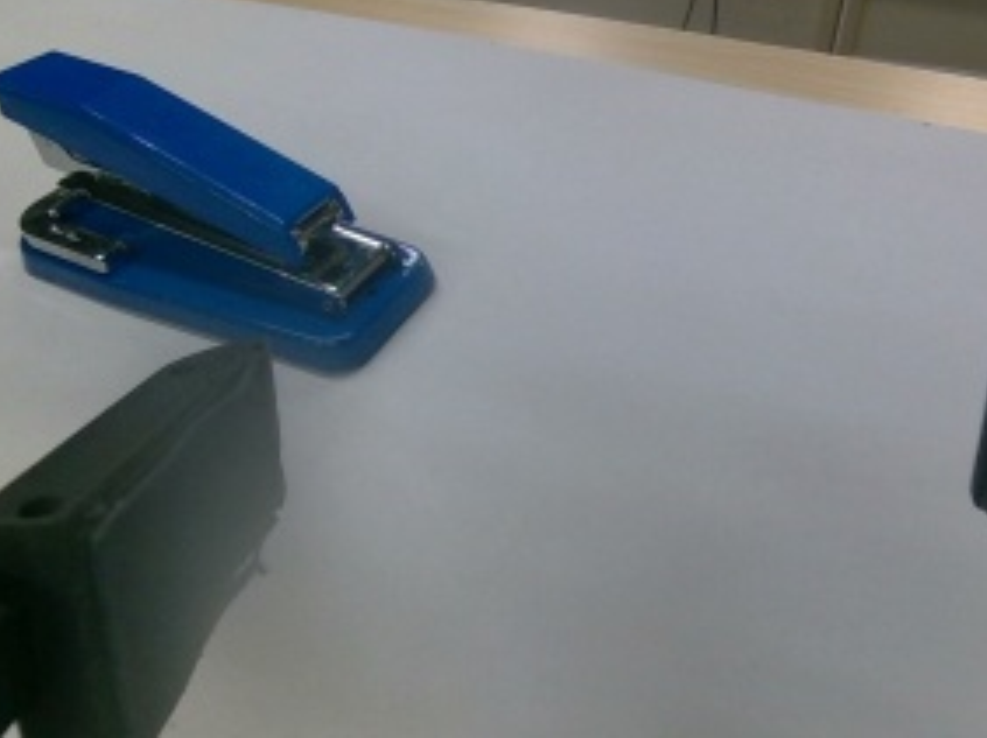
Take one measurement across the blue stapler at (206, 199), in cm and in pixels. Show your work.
Real size ≈ 5.8 cm
Opposite edges: (166, 321), (230, 128)
Apparent size = sqrt((230 - 166)^2 + (321 - 128)^2) = 203 px
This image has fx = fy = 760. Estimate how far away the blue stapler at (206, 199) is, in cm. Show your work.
Distance = focal length * real size / apparent size = 760 * 5.8 / 203 = 21.7 cm
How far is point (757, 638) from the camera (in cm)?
15.0
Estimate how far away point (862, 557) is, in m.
0.163
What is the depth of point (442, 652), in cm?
15.0
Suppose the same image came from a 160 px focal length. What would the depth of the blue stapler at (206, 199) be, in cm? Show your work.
Distance = focal length * real size / apparent size = 160 * 5.8 / 203 = 4.6 cm
